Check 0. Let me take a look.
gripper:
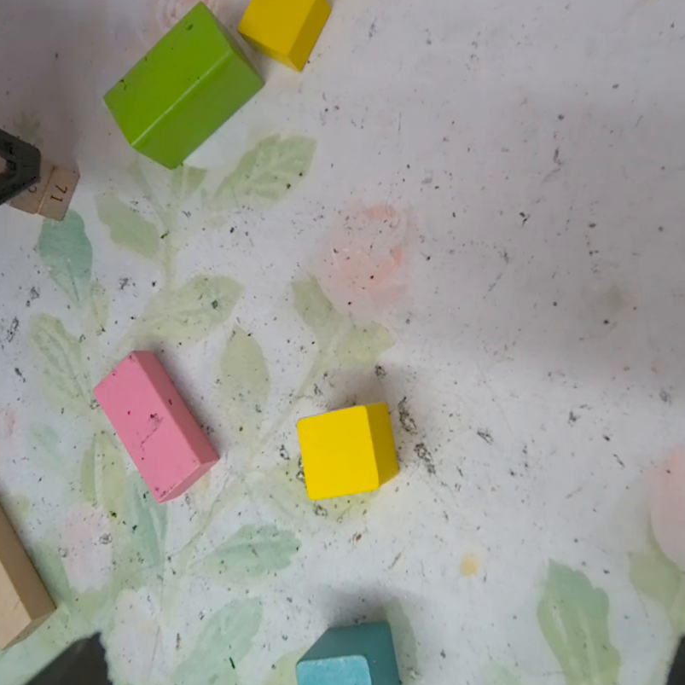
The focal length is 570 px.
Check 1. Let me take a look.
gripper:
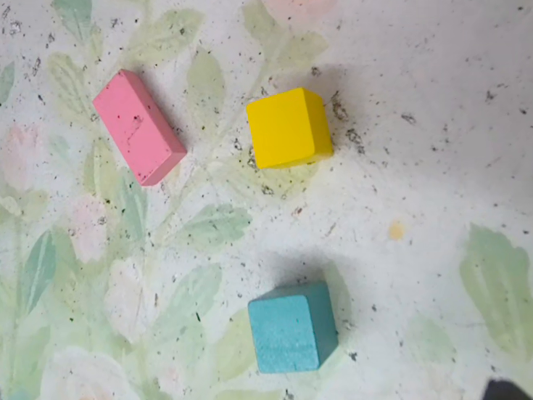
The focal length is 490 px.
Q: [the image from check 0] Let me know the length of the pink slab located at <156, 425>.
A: Roughly 6 cm.
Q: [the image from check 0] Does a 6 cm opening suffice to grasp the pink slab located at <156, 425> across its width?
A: Yes.
